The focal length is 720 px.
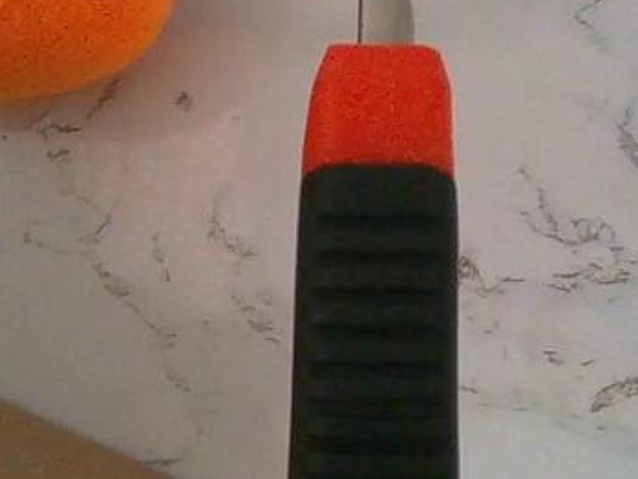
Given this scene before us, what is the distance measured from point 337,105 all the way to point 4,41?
0.10 meters

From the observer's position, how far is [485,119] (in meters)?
0.17

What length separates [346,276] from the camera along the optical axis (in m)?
0.07

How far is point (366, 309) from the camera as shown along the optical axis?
64 millimetres

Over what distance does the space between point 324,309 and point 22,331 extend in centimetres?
16.2

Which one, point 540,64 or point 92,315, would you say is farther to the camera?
point 92,315

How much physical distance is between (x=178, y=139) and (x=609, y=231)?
109mm

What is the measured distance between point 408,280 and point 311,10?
0.13 meters

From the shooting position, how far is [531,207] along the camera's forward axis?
0.544 ft

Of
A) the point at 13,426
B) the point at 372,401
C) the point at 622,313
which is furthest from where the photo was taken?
the point at 13,426

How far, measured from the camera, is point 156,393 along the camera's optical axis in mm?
192

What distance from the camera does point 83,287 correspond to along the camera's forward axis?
7.78 inches

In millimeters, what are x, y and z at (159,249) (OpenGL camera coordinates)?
(-41, -3, -191)

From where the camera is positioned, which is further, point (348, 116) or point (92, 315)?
point (92, 315)

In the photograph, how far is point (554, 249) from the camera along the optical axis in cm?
16.4

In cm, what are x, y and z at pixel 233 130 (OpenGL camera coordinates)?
(-2.2, 2.7, -18.6)

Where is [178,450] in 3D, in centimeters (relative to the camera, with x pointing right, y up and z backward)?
(-3.7, -5.6, -19.0)

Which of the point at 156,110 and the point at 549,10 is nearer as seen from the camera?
the point at 549,10

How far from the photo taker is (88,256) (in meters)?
0.20

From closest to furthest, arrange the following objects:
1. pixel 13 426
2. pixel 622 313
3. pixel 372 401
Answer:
pixel 372 401, pixel 622 313, pixel 13 426

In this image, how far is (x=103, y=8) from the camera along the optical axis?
15.0 cm

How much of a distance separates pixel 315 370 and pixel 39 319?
0.518ft

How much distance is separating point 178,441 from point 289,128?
3.42 inches
